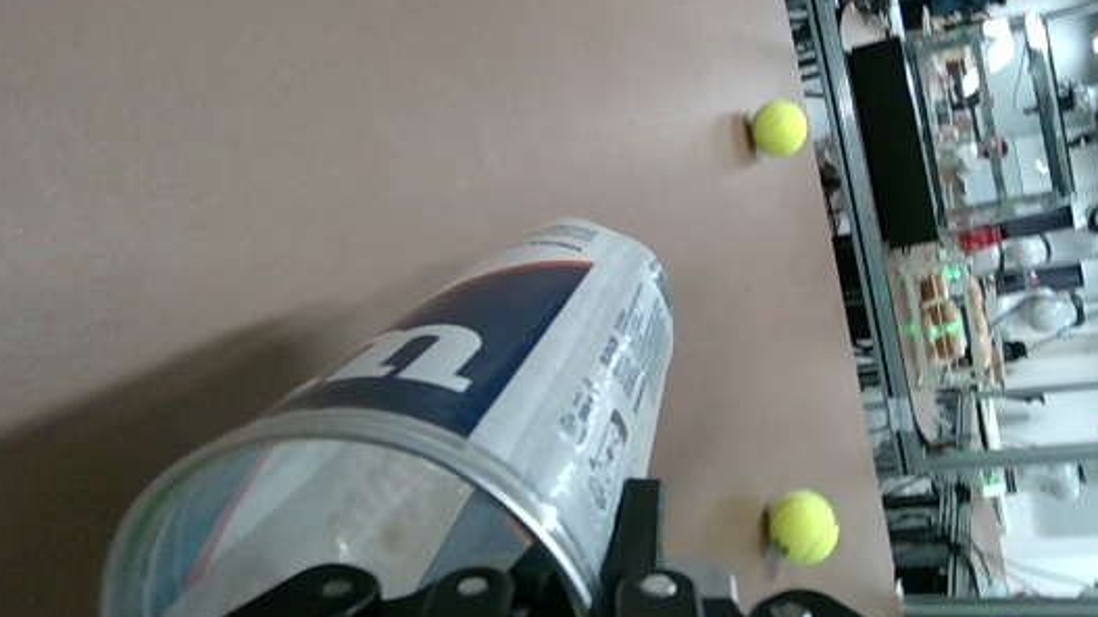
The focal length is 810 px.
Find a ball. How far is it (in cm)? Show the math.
Location: (803, 522)
Opposite edges: (803, 490), (803, 563)
Apparent size = 563 - 490 = 73 px
True size ≈ 6.7 cm
Depth = focal length * true size / apparent size = 810 * 6.7 / 73 = 74.3 cm
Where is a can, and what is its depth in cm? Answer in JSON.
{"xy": [486, 428], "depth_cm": 12.7}
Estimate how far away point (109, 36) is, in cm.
25.6
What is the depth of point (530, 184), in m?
0.48
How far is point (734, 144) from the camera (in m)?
0.89
